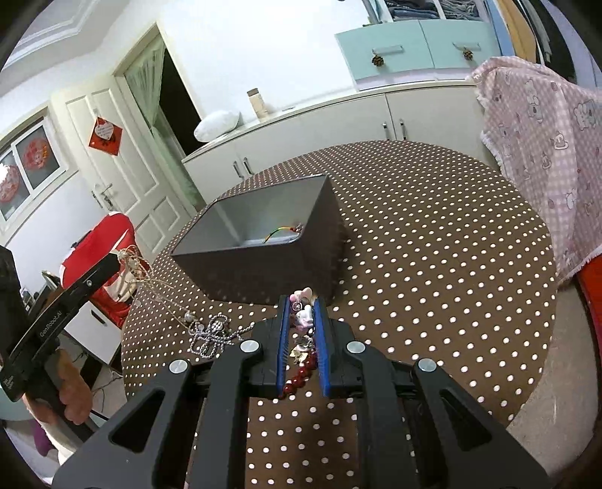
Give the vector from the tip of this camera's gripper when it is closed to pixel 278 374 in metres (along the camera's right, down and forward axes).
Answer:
(-0.008, 0.007, -0.060)

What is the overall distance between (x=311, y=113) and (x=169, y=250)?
2.602 ft

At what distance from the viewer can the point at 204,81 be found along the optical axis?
4.067 ft

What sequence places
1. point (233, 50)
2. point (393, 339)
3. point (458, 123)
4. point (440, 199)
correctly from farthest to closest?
point (233, 50) → point (458, 123) → point (440, 199) → point (393, 339)

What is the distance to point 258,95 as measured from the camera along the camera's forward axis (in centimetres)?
116.1

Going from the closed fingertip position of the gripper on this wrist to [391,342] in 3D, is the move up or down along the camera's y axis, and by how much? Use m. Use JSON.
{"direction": "down", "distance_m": 0.027}

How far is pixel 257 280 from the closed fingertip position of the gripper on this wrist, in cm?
5.9

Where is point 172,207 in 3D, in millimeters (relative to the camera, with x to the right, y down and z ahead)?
(-1270, -381, 2038)

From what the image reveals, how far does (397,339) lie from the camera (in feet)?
0.442

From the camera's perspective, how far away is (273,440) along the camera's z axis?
0.351 feet

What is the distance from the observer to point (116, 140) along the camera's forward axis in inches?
54.10

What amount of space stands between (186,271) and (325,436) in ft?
0.602

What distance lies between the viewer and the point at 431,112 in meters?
0.703

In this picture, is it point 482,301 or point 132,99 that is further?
point 132,99

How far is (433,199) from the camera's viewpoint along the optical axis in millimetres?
222

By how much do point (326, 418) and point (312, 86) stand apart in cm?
145.8

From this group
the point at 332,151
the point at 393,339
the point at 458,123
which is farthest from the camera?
the point at 458,123

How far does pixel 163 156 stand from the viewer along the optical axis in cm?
195.5

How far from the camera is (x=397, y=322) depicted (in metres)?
0.144

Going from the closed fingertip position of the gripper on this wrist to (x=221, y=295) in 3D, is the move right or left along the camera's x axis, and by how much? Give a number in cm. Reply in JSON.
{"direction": "left", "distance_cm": 8.0}

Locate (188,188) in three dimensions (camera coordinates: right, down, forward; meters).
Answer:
(-1.211, -0.615, 2.262)

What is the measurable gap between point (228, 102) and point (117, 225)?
1.084 metres

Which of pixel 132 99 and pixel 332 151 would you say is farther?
pixel 132 99

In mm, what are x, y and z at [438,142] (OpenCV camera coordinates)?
(569, -425, 773)

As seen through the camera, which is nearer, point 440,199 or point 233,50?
point 440,199

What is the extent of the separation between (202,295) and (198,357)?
0.265 feet

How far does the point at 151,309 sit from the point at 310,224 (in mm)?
258
